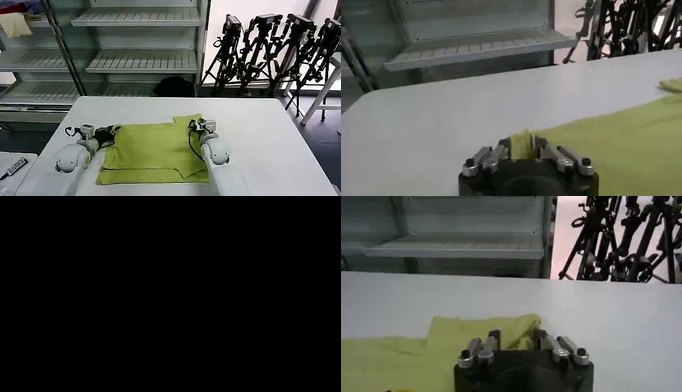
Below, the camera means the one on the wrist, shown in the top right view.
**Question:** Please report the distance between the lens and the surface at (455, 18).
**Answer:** Maybe 1044 mm.

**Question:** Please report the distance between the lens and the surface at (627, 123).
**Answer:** Maybe 249 mm.

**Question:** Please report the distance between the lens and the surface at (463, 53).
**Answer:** Maybe 827 mm.

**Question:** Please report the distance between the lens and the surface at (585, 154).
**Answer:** Maybe 206 mm.

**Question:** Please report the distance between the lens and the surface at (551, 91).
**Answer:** Maybe 341 mm.

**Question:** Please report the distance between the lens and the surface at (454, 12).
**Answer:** Maybe 1030 mm.

